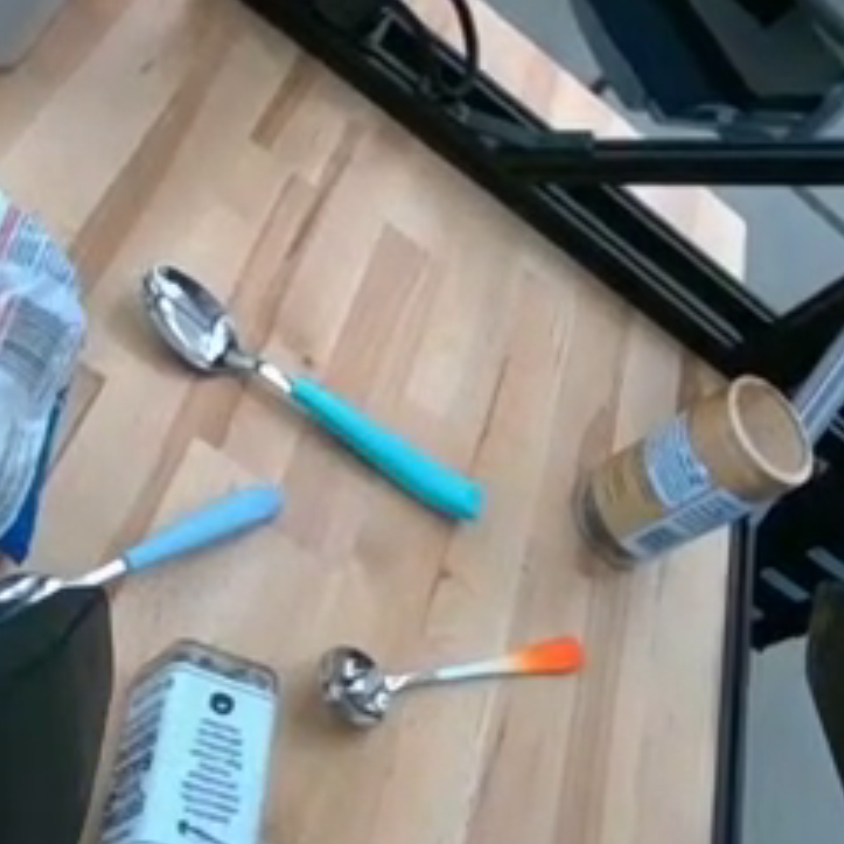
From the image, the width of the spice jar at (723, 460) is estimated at 5.7 centimetres.
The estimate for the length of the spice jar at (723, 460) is 12.3 centimetres.
